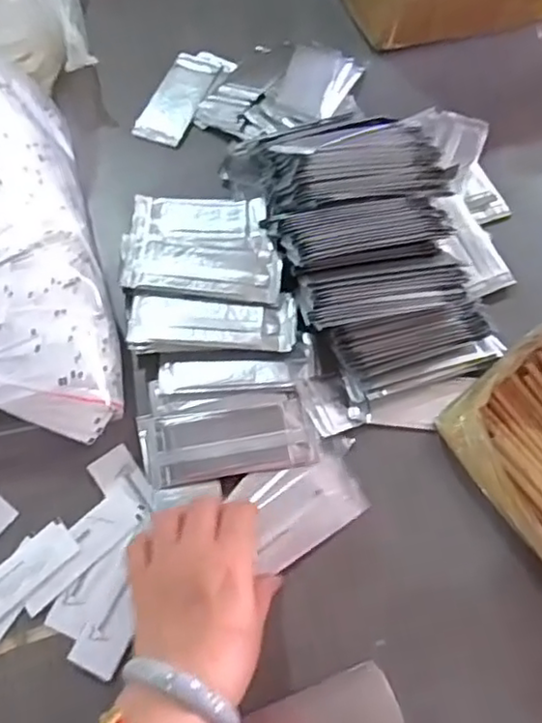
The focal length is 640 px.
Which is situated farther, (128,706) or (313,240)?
(313,240)

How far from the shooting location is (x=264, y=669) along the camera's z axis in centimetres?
42.1

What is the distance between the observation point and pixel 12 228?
0.46 meters

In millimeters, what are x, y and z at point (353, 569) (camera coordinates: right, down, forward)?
(57, 143, 454)

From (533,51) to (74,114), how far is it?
50.6 centimetres

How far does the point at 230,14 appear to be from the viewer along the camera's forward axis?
27.28 inches

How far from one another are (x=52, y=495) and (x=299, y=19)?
0.55 metres

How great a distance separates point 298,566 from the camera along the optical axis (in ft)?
1.48

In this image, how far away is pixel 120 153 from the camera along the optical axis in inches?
23.31

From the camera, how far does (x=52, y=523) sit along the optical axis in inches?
17.95

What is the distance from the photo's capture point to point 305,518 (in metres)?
0.45

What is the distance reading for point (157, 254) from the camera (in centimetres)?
50.6

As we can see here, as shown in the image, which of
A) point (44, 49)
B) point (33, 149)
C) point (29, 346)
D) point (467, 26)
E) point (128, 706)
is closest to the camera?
point (128, 706)

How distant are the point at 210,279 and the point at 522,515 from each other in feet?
0.92

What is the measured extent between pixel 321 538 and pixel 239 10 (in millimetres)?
579

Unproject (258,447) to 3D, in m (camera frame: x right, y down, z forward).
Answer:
(-0.009, 0.062, 0.473)

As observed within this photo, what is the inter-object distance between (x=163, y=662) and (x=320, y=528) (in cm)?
14.2

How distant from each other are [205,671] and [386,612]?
0.15 m

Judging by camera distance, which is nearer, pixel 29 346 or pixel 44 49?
pixel 29 346

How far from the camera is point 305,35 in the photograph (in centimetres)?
67.1

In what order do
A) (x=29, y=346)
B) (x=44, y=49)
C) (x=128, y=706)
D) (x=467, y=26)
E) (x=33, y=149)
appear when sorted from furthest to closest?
(x=467, y=26) → (x=44, y=49) → (x=33, y=149) → (x=29, y=346) → (x=128, y=706)

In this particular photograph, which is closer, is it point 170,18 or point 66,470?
point 66,470

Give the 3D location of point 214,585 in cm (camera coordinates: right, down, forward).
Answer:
(-3.2, 12.6, 37.2)
